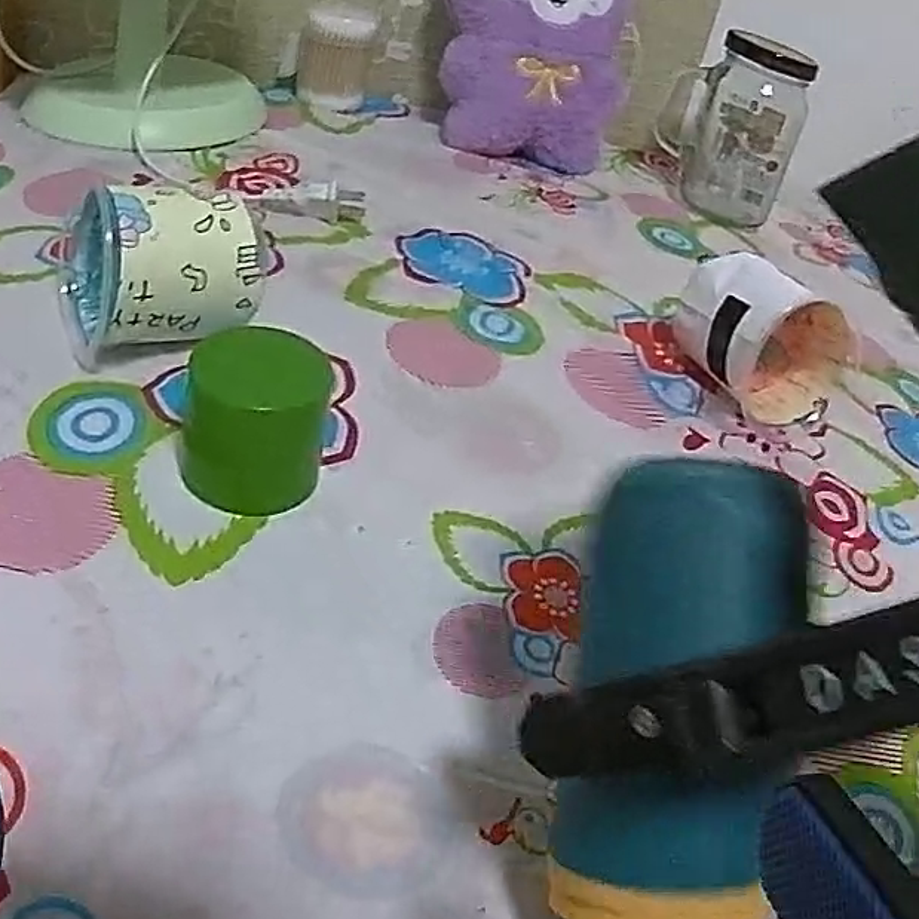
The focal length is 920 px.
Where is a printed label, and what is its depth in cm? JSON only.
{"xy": [167, 272], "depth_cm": 33.9}
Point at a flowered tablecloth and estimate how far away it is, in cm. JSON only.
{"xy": [129, 747], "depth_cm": 24.0}
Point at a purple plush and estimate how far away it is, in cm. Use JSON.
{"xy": [541, 34], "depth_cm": 57.7}
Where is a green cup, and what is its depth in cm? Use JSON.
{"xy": [256, 420], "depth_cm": 29.1}
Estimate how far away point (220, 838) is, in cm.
22.5
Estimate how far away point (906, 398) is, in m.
0.487
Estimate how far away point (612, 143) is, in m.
0.735
